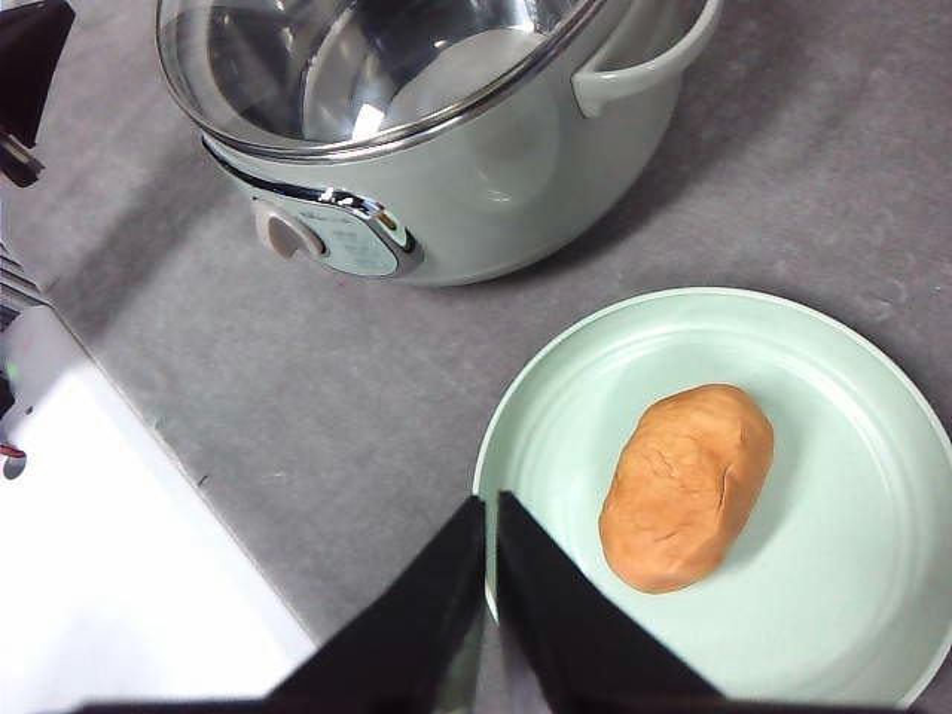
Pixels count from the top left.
depth from camera for the potato
Roughly is fine.

Approximately 26 centimeters.

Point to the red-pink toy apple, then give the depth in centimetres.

Can't see any red-pink toy apple.

Find a plate. Give the pixel, then the depth in centimetres.

<848, 565>, 28 centimeters

